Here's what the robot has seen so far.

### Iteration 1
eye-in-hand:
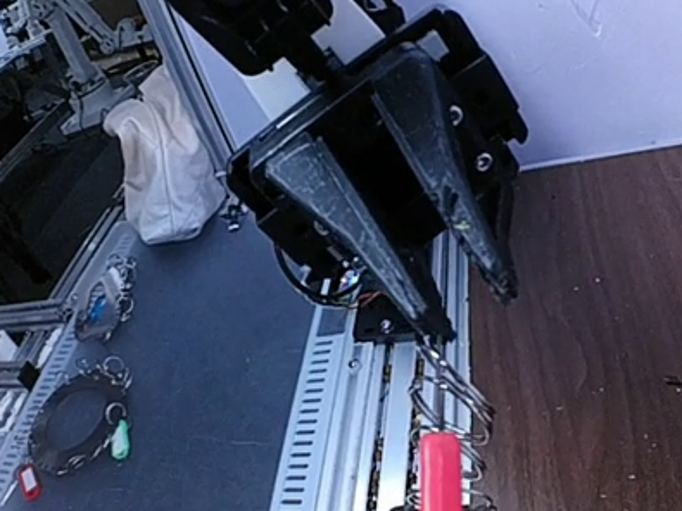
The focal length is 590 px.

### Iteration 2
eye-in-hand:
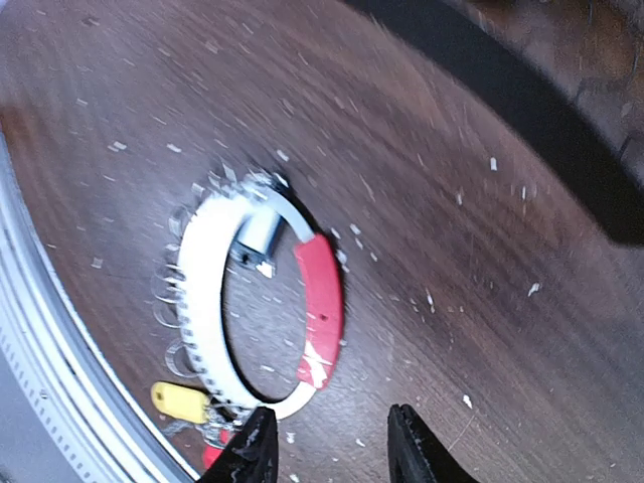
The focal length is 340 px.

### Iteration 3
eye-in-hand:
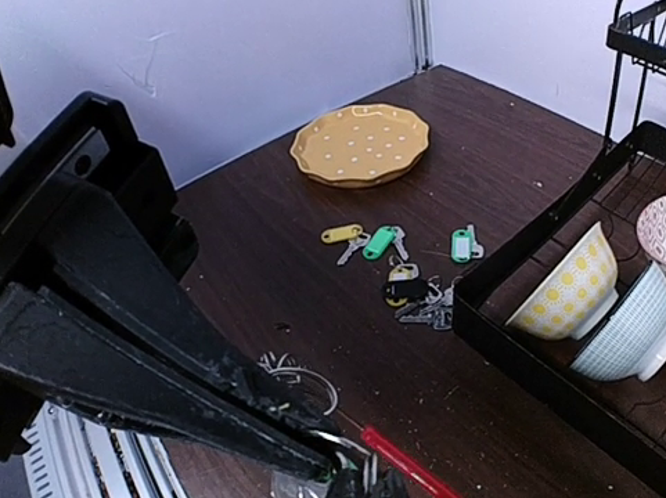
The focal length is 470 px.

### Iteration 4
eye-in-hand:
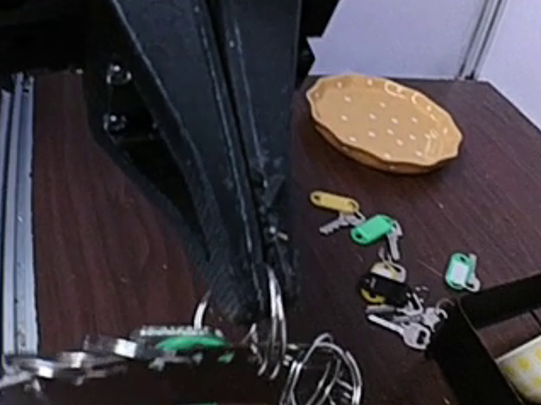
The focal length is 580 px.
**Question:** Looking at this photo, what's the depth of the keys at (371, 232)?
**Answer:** around 21.3 in

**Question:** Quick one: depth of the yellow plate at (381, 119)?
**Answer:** around 27.5 in

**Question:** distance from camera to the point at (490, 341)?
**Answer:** around 18.2 in

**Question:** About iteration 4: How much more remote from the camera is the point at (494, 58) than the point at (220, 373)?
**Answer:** around 30.5 in

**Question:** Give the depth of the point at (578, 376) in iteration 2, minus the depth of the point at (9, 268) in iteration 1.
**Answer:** -80.5 in

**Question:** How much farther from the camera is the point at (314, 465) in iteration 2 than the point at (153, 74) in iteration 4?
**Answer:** 2.6 in

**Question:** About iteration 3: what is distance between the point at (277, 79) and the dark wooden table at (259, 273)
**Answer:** around 15.2 in

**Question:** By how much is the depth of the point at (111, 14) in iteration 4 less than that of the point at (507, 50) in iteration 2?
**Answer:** 1.5 in

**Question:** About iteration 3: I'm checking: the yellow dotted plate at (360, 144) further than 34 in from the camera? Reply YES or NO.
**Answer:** NO

